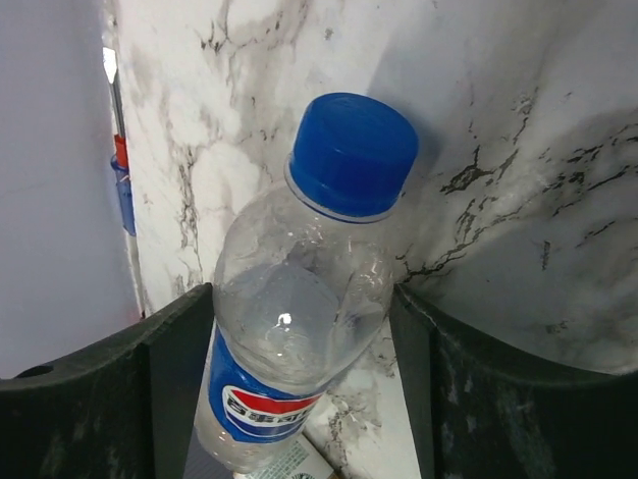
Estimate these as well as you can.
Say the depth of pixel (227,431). around 0.174 meters
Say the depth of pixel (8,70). around 0.231 meters
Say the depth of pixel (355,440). around 0.235 meters
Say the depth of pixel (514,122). around 0.095 meters
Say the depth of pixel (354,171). around 0.098 meters
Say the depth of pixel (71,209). around 0.343 meters
